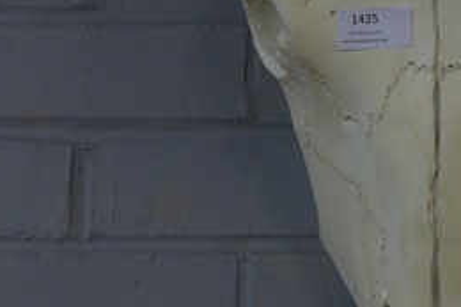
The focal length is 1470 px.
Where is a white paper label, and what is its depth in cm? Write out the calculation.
Position in the image: (373, 27)
Opposite edges: (337, 31), (410, 25)
Size in pixels = √((410 - 337)² + (31 - 25)²) = 73 px
Physical size ≈ 4.3 cm
Distance from the camera = focal length · physical size / size in pixels = 1470 · 4.3 / 73 = 86.6 cm
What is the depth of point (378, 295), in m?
0.88
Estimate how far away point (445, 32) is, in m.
0.87
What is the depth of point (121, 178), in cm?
108.3
